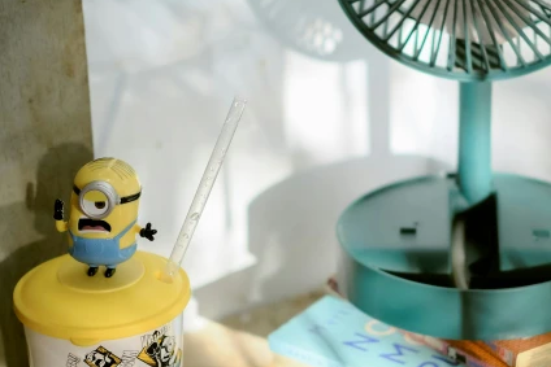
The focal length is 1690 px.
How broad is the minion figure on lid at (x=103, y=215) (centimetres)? roughly 5.1 cm
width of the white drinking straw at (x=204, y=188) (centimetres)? roughly 0.8 cm
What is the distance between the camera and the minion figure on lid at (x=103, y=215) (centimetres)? roughly 89.9 cm
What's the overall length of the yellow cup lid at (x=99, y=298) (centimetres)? roughly 9.5 cm
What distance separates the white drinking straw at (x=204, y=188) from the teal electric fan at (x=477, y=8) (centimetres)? roughly 18.1 cm
